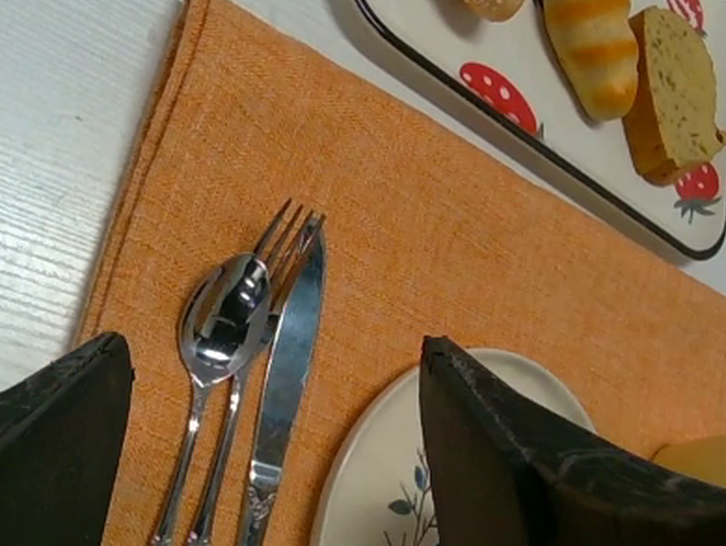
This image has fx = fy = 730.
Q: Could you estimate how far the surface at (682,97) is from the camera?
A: 0.51 meters
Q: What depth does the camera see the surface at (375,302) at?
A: 0.35 meters
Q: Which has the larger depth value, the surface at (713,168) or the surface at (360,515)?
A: the surface at (713,168)
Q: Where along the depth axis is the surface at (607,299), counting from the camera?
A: 0.45 meters
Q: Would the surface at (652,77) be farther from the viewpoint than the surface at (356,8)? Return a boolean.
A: true
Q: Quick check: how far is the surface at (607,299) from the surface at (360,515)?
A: 0.22 meters
